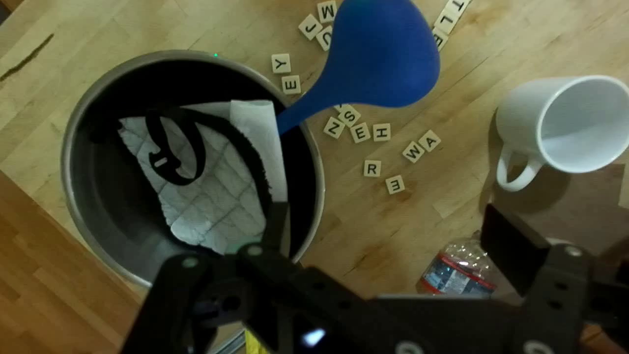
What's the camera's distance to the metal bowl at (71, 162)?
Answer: 29.2 cm
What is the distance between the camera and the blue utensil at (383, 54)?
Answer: 22.6 cm
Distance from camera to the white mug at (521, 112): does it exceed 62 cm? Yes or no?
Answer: No
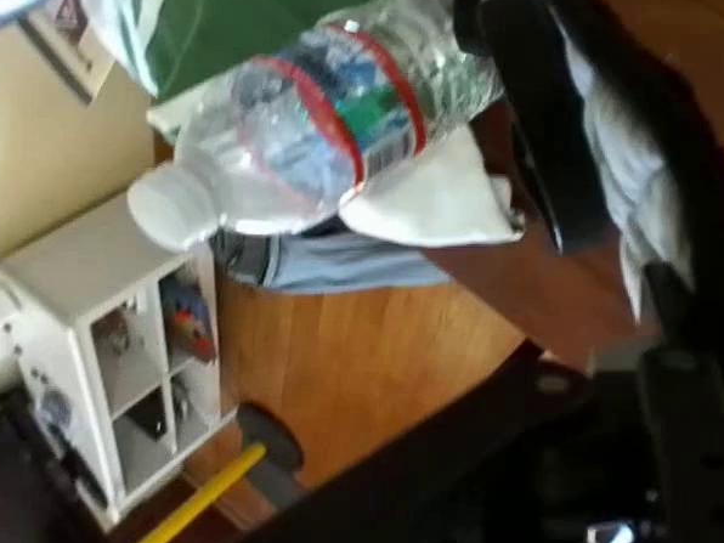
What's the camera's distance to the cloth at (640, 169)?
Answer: 15.8 cm
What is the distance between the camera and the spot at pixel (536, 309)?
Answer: 52.5 cm
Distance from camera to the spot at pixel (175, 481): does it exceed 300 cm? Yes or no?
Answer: Yes
